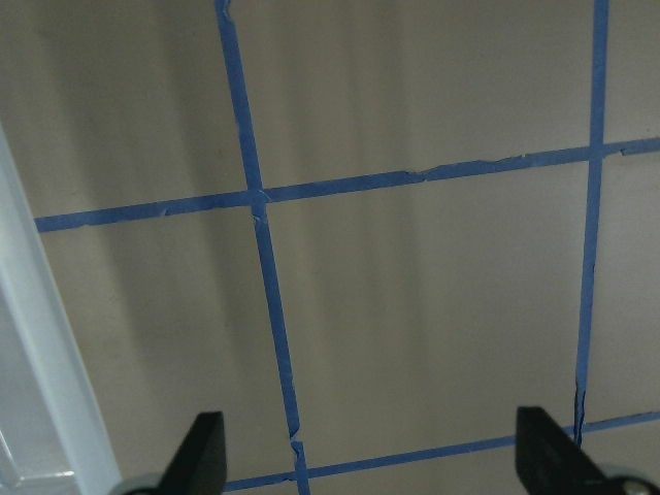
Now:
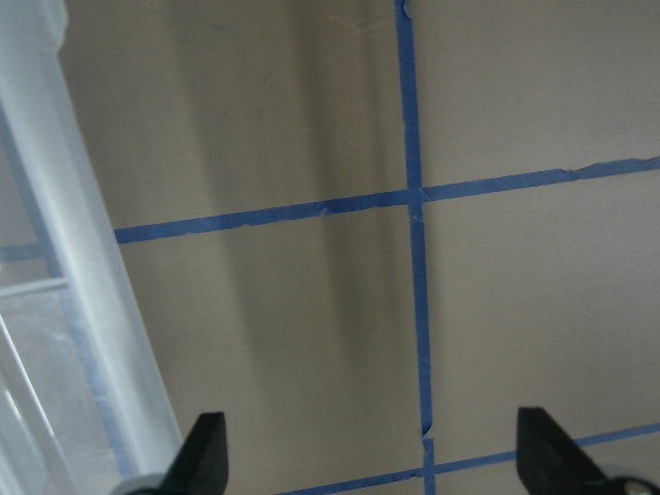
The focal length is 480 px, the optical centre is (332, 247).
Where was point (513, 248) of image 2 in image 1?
[363, 250]
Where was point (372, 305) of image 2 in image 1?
[224, 306]
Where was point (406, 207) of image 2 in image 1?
[249, 208]
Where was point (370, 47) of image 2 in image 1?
[194, 50]
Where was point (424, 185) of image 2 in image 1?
[265, 186]
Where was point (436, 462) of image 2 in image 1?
[308, 466]
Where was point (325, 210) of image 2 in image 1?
[165, 211]
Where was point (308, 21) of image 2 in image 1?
[128, 23]
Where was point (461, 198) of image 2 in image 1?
[304, 200]
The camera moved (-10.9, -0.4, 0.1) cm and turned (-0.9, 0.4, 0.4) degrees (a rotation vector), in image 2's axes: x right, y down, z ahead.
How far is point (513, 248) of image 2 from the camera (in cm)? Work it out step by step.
In image 1: (363, 250)
Lens distortion: small
Corrected for the turn = (363, 250) rotated by (0.9, -0.4, -0.4) degrees = (360, 242)
Disparity in x = 360 − 513 = -153 px
Pixels from centre = 360 − 332 = 28 px
Depth = (focal length × move right − pixels from centre × move ahead) ÷ disparity = (480 × (-10.9) − 28 × 0.1) ÷ (-153) = (-5232 − 2.8) ÷ (-153) = -5234.8 ÷ (-153) = 34.2 cm
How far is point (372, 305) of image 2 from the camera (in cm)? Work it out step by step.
In image 1: (224, 306)
Lens distortion: small
Corrected for the turn = (224, 306) rotated by (0.9, -0.4, -0.4) degrees = (221, 299)
Disparity in x = 221 − 372 = -151 px
Pixels from centre = 221 − 332 = -111 px
Depth = (focal length × move right − pixels from centre × move ahead) ÷ disparity = (480 × (-10.9) − (-111) × 0.1) ÷ (-151) = (-5232 − (-11.1)) ÷ (-151) = -5220.9 ÷ (-151) = 34.6 cm
